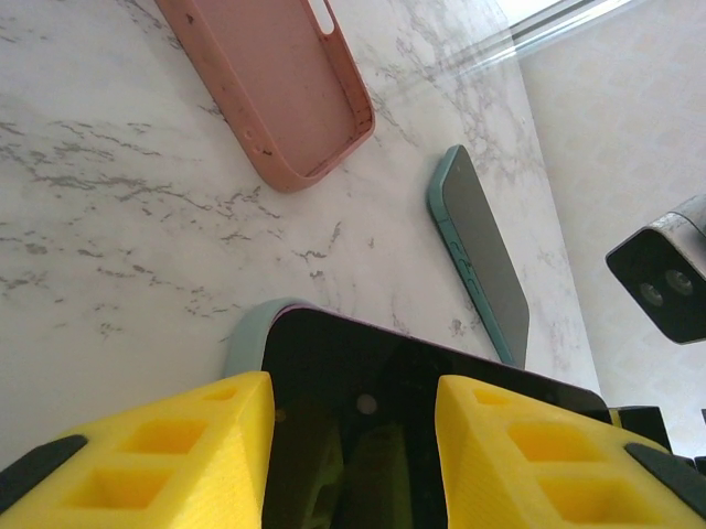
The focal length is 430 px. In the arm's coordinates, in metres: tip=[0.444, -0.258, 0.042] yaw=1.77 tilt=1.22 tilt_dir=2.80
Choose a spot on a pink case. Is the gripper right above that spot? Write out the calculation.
Pink case: pixel (276, 88)
Where the gripper would land: (300, 401)
Error right in the image: about -0.011 m
Error up in the image: about 0.099 m
Image right, in the arm's axes = (cos(yaw), sin(yaw)) = (cos(1.77), sin(1.77)) = (-0.198, 0.980)
Image up, in the arm's axes = (-sin(yaw), cos(yaw)) = (-0.980, -0.198)
Move = error right * image right + error up * image up = -0.011 * (-0.198, 0.980) + 0.099 * (-0.980, -0.198) = (-0.095, -0.030) m
Target = tip + move = (0.444, -0.258) + (-0.095, -0.030) = (0.349, -0.288) m
Length of the move = sqrt((-0.095)^2 + (-0.030)^2) = 0.100 m
Lined up (within 0.02 m)? 0.100 >= 0.02, so no
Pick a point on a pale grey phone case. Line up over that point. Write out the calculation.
Pale grey phone case: pixel (245, 336)
Where the gripper would land: (300, 401)
Error right in the image: about -0.012 m
Error up in the image: about 0.015 m
Image right, in the arm's axes = (cos(yaw), sin(yaw)) = (cos(1.77), sin(1.77)) = (-0.198, 0.980)
Image up, in the arm's axes = (-sin(yaw), cos(yaw)) = (-0.980, -0.198)
Move = error right * image right + error up * image up = -0.012 * (-0.198, 0.980) + 0.015 * (-0.980, -0.198) = (-0.012, -0.015) m
Target = tip + move = (0.444, -0.258) + (-0.012, -0.015) = (0.432, -0.273) m
Length of the move = sqrt((-0.012)^2 + (-0.015)^2) = 0.019 m
Lined up already (within 0.02 m)? 0.019 < 0.02, so yes
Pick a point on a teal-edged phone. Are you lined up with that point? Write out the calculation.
Teal-edged phone: pixel (479, 259)
Where the gripper would land: (300, 401)
Error right in the image: about 0.146 m
Error up in the image: about 0.094 m
Image right, in the arm's axes = (cos(yaw), sin(yaw)) = (cos(1.77), sin(1.77)) = (-0.198, 0.980)
Image up, in the arm's axes = (-sin(yaw), cos(yaw)) = (-0.980, -0.198)
Move = error right * image right + error up * image up = 0.146 * (-0.198, 0.980) + 0.094 * (-0.980, -0.198) = (-0.121, 0.124) m
Target = tip + move = (0.444, -0.258) + (-0.121, 0.124) = (0.323, -0.134) m
Length of the move = sqrt((-0.121)^2 + 0.124^2) = 0.173 m
Lined up (within 0.02 m)? 0.173 >= 0.02, so no
